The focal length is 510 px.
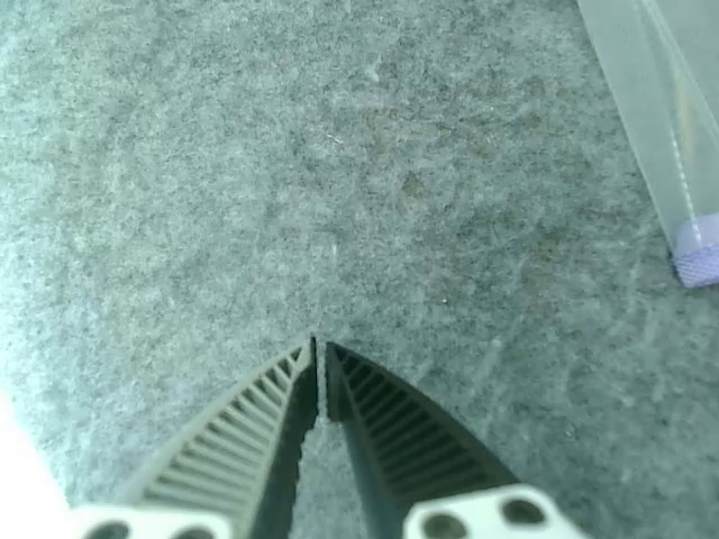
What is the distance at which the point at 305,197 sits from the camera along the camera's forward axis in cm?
17.1

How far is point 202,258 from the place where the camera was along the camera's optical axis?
0.547 ft

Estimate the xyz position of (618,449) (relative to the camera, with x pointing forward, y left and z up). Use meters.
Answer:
(0.144, -0.074, -0.051)

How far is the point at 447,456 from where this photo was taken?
0.291 ft

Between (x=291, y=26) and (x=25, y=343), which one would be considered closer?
(x=25, y=343)

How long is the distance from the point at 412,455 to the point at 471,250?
87mm

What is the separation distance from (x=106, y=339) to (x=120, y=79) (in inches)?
3.81

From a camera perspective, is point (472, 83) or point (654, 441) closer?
point (654, 441)

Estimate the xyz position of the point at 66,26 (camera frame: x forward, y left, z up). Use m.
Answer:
(0.196, 0.113, 0.094)

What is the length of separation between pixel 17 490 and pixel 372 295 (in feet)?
0.394

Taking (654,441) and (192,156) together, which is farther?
(192,156)

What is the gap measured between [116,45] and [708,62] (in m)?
0.215

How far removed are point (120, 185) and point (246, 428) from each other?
0.116 m

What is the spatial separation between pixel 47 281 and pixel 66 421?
4.6 centimetres

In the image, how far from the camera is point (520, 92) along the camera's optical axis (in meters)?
0.178

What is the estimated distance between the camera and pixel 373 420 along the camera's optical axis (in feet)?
0.331

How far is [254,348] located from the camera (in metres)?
0.158

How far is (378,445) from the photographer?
0.305 feet

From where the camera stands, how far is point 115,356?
0.522 ft

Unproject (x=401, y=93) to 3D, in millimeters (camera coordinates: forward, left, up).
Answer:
(181, -16, 63)

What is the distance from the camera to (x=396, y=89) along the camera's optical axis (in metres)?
0.181
